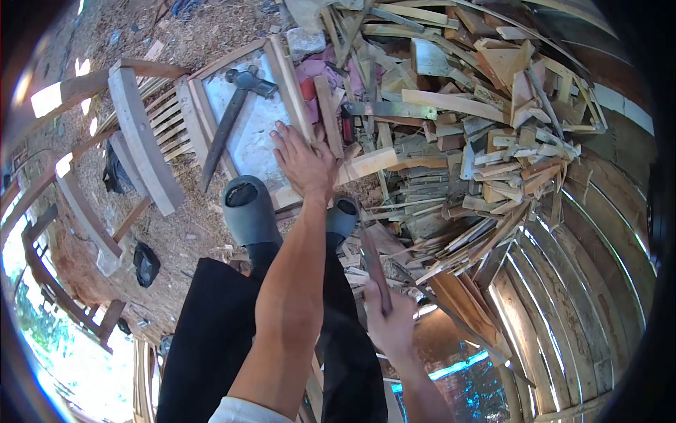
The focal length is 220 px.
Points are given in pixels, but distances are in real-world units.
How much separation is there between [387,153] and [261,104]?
265 mm

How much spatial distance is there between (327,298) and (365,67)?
691mm

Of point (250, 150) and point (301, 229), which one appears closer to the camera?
point (301, 229)

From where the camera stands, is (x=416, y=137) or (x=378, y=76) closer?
(x=378, y=76)

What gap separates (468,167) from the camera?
0.46m

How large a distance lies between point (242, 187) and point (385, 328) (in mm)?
336

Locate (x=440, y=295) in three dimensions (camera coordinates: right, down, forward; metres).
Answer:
(0.553, 0.432, 0.963)

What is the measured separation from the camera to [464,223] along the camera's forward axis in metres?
0.75

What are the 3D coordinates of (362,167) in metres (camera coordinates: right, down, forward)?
(0.057, -0.086, 0.412)

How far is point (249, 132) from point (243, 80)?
0.11 m

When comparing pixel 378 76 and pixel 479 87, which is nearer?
pixel 479 87

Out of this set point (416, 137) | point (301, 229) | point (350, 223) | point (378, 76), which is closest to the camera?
point (301, 229)

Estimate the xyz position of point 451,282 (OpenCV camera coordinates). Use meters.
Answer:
(0.602, 0.359, 0.943)

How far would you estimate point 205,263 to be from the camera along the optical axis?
0.883 ft

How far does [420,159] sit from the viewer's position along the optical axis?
23.08 inches

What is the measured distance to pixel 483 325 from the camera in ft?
2.46

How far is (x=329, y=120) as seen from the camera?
59.1 cm

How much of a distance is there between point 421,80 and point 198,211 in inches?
34.52

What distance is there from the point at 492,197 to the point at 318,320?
51.9 cm

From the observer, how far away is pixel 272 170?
44.7cm

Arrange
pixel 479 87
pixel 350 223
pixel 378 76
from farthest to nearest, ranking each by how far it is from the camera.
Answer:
pixel 350 223 → pixel 378 76 → pixel 479 87

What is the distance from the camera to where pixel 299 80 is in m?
0.54

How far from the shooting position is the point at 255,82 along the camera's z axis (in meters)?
0.32
